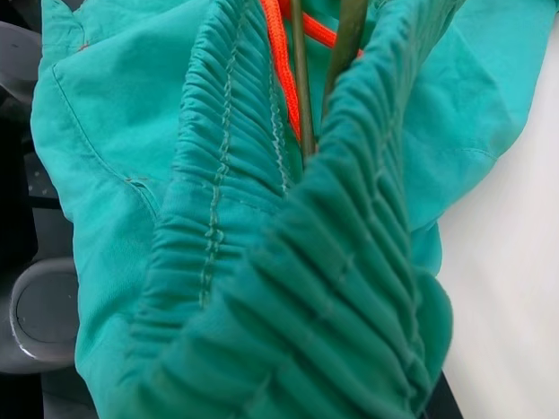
Operator: how far is it point column 137, row 189 to point column 240, row 178
Measure in millimeters. Reply in plain English.
Robot: The segment joining point column 137, row 189 and point column 240, row 178 has a length of 39 millimetres.
Operator: Can you measure point column 432, row 303 to point column 545, row 235? Measure in millimeters. Reply in plain English.
Robot: The distance separating point column 432, row 303 and point column 545, row 235 is roughly 137 millimetres.
Operator: If I'm looking through this camera, how far away is point column 240, row 178? Measure in millimeters. Reply in plain English.
Robot: The distance between the lens and point column 240, row 178 is 78 millimetres.
